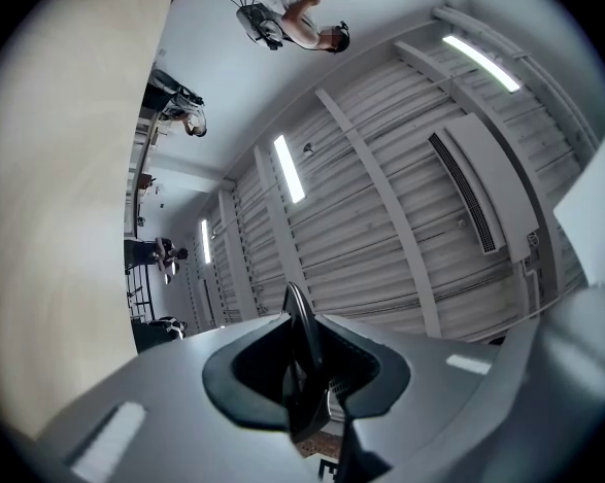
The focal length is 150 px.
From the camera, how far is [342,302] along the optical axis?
7.534 feet

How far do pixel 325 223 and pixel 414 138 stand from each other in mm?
1871

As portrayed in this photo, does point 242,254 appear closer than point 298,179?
No

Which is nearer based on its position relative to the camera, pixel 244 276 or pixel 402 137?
pixel 402 137

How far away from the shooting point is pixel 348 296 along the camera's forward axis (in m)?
2.242

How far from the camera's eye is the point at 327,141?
2.457 m

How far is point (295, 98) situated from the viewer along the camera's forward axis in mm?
2352

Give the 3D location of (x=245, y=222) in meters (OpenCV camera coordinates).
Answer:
(-1.421, -0.467, 3.736)

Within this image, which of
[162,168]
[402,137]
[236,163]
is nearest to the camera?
[402,137]

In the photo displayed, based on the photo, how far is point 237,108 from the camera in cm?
221.8

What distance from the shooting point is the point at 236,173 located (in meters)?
3.768

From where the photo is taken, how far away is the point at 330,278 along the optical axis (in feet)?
7.950

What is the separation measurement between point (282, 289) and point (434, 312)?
2506 mm

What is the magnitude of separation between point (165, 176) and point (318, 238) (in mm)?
3629

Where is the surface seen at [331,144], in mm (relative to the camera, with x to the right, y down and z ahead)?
(505, -1677, 2408)

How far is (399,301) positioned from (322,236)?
1.495 metres

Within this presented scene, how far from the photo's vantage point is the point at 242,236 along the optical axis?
3812 millimetres
